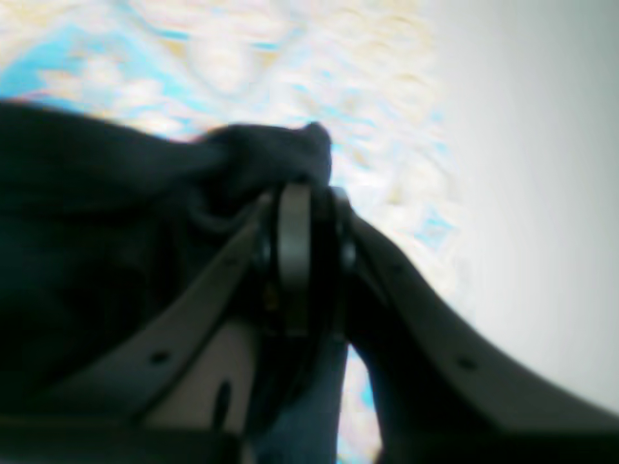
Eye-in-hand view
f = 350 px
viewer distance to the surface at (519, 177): 0.280 m.
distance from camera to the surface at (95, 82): 0.177 m.
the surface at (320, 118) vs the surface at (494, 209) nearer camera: The surface at (320, 118).
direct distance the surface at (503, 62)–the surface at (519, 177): 0.097 m.
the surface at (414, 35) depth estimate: 0.256 m.
